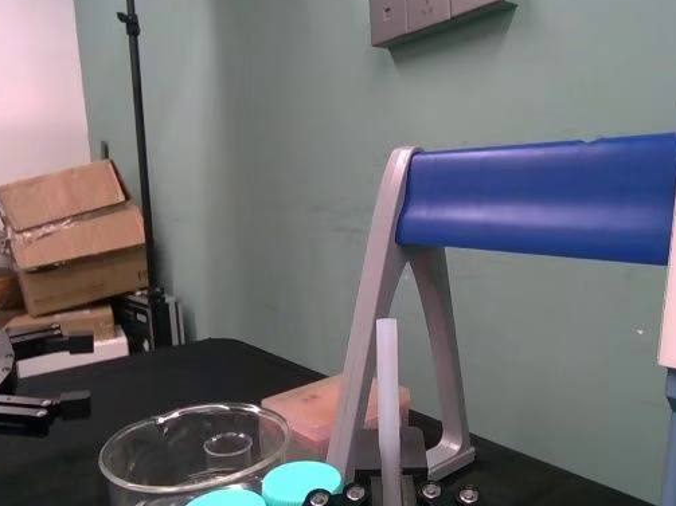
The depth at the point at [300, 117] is 116.0 centimeters.
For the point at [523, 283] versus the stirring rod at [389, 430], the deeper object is the point at [523, 283].
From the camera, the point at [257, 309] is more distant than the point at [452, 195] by 106.7 centimeters.
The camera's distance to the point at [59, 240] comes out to 172.4 centimeters.
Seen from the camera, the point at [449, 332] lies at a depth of 43.6 centimeters.
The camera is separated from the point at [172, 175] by 176.9 centimeters.
